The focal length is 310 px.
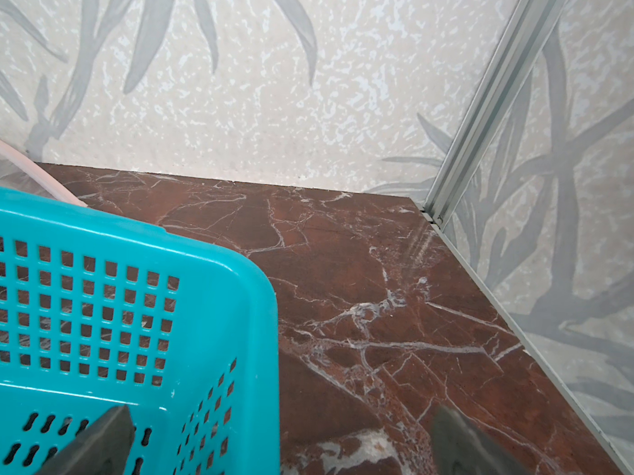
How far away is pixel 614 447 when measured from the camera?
0.985 feet

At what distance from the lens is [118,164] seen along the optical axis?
0.410 meters

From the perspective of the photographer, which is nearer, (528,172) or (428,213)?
(528,172)

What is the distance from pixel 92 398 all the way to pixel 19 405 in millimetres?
37

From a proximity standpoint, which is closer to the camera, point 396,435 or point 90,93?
point 396,435

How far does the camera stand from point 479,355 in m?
0.288

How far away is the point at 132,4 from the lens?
0.326 m

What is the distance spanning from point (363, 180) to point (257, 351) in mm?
419

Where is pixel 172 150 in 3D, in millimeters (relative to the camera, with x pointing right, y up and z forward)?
(-209, 115, 417)

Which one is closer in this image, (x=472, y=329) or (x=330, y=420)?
(x=330, y=420)

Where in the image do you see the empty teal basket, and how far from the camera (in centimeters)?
(230, 329), 14.7 centimeters

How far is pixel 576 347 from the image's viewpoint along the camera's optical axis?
34.2 centimetres

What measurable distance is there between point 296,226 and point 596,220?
300mm

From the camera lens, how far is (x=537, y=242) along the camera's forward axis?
391mm

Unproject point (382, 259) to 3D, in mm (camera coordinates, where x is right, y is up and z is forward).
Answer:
(73, -24, 366)

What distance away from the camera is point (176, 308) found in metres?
0.156

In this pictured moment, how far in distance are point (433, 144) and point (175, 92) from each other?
37.7 cm

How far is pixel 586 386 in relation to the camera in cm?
32.9
